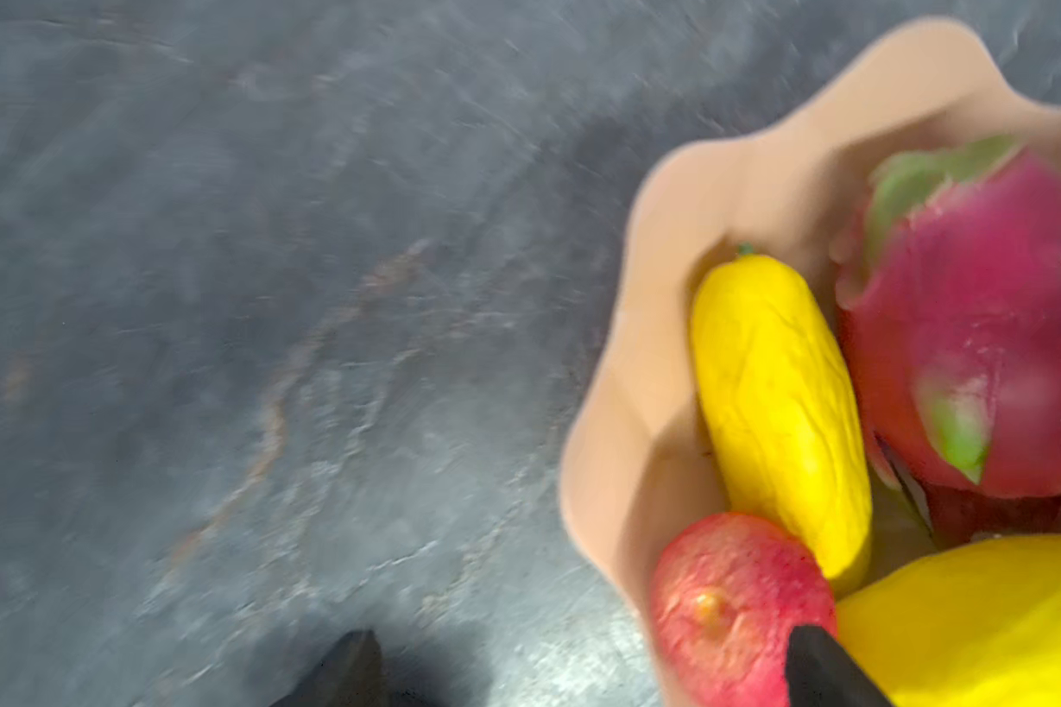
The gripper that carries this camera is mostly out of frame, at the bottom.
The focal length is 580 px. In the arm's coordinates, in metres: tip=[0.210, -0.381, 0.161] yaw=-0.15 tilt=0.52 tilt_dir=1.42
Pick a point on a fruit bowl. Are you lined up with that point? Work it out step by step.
Fruit bowl: at (827, 142)
Going straight down, the gripper lands at: (557, 483)
Error right in the image: about 0.096 m
Error up in the image: about 0.120 m
Image right, in the arm's axes = (cos(yaw), sin(yaw)) = (cos(-0.15), sin(-0.15)) = (0.989, -0.149)
Image up, in the arm's axes = (-sin(yaw), cos(yaw)) = (0.149, 0.989)
Move = error right * image right + error up * image up = 0.096 * (0.989, -0.149) + 0.120 * (0.149, 0.989) = (0.113, 0.104) m
New position = tip + move = (0.210, -0.381) + (0.113, 0.104) = (0.323, -0.277) m
Distance to move = sqrt(0.113^2 + 0.104^2) = 0.154 m
Lined up (within 0.02 m)? 0.154 >= 0.02, so no
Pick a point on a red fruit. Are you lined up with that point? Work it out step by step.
Red fruit: at (741, 585)
Going straight down, the gripper lands at: (557, 483)
Error right in the image: about 0.051 m
Error up in the image: about -0.010 m
Image right, in the arm's axes = (cos(yaw), sin(yaw)) = (cos(-0.15), sin(-0.15)) = (0.989, -0.149)
Image up, in the arm's axes = (-sin(yaw), cos(yaw)) = (0.149, 0.989)
Move = error right * image right + error up * image up = 0.051 * (0.989, -0.149) + (-0.010) * (0.149, 0.989) = (0.049, -0.017) m
New position = tip + move = (0.210, -0.381) + (0.049, -0.017) = (0.259, -0.398) m
Distance to move = sqrt(0.049^2 + (-0.017)^2) = 0.052 m
Lined up (within 0.02 m)? 0.052 >= 0.02, so no
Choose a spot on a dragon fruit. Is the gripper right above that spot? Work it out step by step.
Dragon fruit: at (1011, 330)
Going straight down, the gripper lands at: (557, 483)
Error right in the image: about 0.122 m
Error up in the image: about 0.055 m
Image right, in the arm's axes = (cos(yaw), sin(yaw)) = (cos(-0.15), sin(-0.15)) = (0.989, -0.149)
Image up, in the arm's axes = (-sin(yaw), cos(yaw)) = (0.149, 0.989)
Move = error right * image right + error up * image up = 0.122 * (0.989, -0.149) + 0.055 * (0.149, 0.989) = (0.129, 0.036) m
New position = tip + move = (0.210, -0.381) + (0.129, 0.036) = (0.339, -0.345) m
Distance to move = sqrt(0.129^2 + 0.036^2) = 0.134 m
Lined up (within 0.02 m)? 0.134 >= 0.02, so no
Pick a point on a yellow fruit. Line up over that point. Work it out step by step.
Yellow fruit: at (775, 391)
Going straight down, the gripper lands at: (557, 483)
Error right in the image: about 0.069 m
Error up in the image: about 0.039 m
Image right, in the arm's axes = (cos(yaw), sin(yaw)) = (cos(-0.15), sin(-0.15)) = (0.989, -0.149)
Image up, in the arm's axes = (-sin(yaw), cos(yaw)) = (0.149, 0.989)
Move = error right * image right + error up * image up = 0.069 * (0.989, -0.149) + 0.039 * (0.149, 0.989) = (0.074, 0.028) m
New position = tip + move = (0.210, -0.381) + (0.074, 0.028) = (0.284, -0.353) m
Distance to move = sqrt(0.074^2 + 0.028^2) = 0.079 m
Lined up before the move (within 0.02 m)? 0.079 >= 0.02, so no
